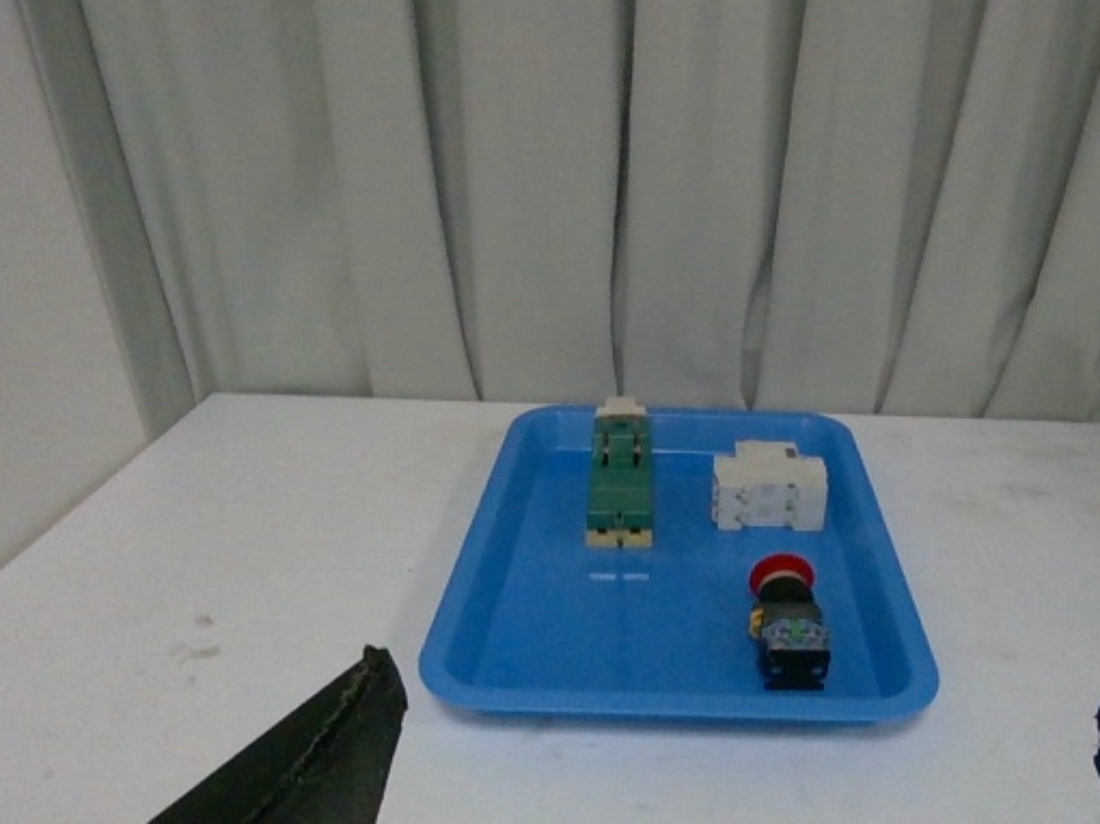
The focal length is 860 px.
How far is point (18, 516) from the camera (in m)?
0.572
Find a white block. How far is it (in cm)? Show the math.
Position in the image: (768, 490)
Edge pixels: (715, 484), (827, 487)
Size in pixels = √((827 − 715)² + (487 − 484)²) = 112 px
Real size ≈ 7.6 cm
Distance from the camera = focal length × real size / size in pixels = 860 × 7.6 / 112 = 58.4 cm
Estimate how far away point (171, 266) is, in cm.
69.7
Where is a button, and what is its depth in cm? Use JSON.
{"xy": [790, 628], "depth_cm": 45.8}
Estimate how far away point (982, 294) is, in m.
0.683
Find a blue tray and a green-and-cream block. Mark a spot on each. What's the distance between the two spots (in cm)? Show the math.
Blue tray: pixel (533, 602), depth ≈ 52.2 cm
Green-and-cream block: pixel (620, 482), depth ≈ 58.9 cm
Offset in the image plane ≈ 8.8 cm
Depth offset = 58.9 − 52.2 = 6.7 cm
Straight-line distance = √(offset in the image plane² + depth offset²) = √(8.8² + 6.7²) = 11.1 cm
